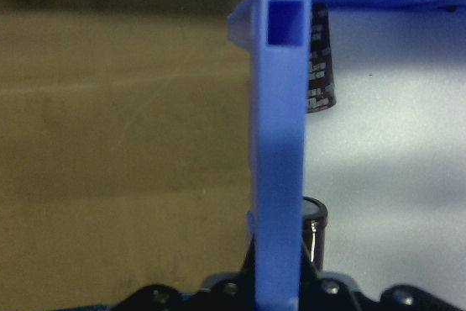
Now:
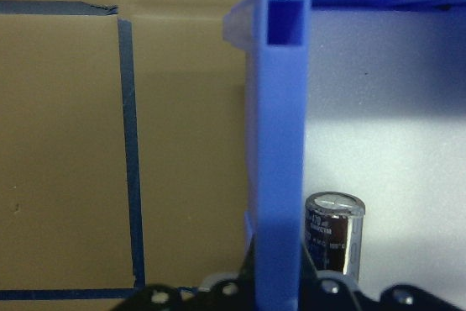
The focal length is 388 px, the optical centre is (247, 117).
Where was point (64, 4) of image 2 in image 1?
out of view
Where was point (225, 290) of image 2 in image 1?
on the gripper
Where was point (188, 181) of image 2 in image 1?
out of view
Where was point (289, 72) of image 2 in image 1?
moved
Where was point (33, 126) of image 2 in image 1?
out of view
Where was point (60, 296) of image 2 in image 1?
out of view
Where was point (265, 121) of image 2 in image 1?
moved
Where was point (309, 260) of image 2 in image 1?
on the gripper
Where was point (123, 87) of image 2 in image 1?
out of view
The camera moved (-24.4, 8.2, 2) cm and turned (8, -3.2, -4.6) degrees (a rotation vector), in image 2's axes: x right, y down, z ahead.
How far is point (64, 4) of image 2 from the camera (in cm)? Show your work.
Same point in image 1: out of view, so can't triangulate
Depth by eye ≈ 28.8 cm
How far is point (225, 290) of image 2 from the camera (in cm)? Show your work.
Same point in image 1: it moves with the camera, so can't triangulate
Depth by eye ≈ 11.0 cm
